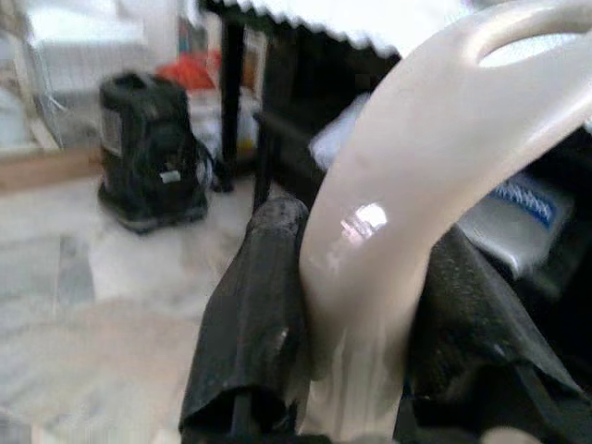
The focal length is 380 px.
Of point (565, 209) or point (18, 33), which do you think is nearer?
point (565, 209)

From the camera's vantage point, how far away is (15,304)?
86.7 cm

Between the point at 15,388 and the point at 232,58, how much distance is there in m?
0.947

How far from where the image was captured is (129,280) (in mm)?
960

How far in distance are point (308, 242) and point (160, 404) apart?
83.7cm

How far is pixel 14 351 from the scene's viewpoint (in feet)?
2.622

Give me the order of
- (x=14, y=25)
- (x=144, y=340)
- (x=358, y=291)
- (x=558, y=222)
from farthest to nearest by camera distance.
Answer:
(x=14, y=25) → (x=144, y=340) → (x=558, y=222) → (x=358, y=291)

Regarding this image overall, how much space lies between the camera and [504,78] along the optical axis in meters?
0.072

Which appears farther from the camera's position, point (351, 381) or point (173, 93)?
point (173, 93)

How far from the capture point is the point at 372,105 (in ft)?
0.236

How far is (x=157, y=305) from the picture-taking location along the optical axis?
3.010 ft

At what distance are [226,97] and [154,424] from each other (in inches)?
35.17

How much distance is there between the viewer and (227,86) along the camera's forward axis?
1137mm

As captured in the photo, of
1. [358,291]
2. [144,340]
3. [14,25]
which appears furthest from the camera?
[14,25]

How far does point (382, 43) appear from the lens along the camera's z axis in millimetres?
696

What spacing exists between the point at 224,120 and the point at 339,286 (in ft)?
4.030

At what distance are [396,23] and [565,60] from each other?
0.692 m

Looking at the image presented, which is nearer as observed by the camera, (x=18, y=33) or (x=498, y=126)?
(x=498, y=126)

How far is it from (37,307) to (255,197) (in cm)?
58.0

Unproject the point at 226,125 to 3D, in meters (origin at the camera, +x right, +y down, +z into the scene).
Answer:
(-0.234, -0.302, 1.227)

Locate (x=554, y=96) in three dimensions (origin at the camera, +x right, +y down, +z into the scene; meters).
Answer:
(0.048, -0.022, 0.069)

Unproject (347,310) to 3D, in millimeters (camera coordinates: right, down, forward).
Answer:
(8, 15, 61)

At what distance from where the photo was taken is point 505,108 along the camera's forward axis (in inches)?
2.87
